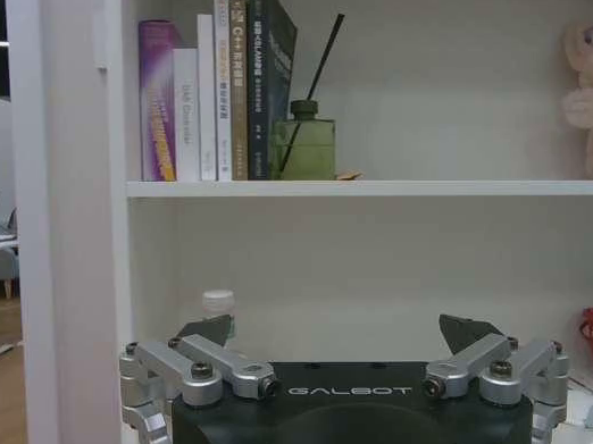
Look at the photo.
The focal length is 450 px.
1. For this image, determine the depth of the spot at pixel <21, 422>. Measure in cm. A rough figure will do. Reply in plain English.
The camera sees the spot at pixel <21, 422> at a depth of 210 cm.
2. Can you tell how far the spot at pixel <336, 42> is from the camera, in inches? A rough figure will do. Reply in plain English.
The depth of the spot at pixel <336, 42> is 30 in.
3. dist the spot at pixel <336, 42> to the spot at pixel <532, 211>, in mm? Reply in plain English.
distance from the spot at pixel <336, 42> to the spot at pixel <532, 211> is roughly 462 mm
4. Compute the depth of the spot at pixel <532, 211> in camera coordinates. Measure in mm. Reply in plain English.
From the viewpoint of this photo, the spot at pixel <532, 211> is 794 mm away.
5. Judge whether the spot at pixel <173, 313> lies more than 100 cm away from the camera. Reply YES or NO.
NO
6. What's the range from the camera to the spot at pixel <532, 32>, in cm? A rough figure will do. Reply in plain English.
Relative to the camera, the spot at pixel <532, 32> sits at a depth of 77 cm.
